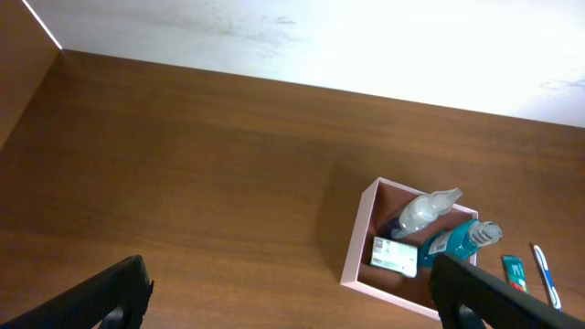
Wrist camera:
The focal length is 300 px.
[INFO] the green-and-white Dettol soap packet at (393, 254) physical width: 5 cm
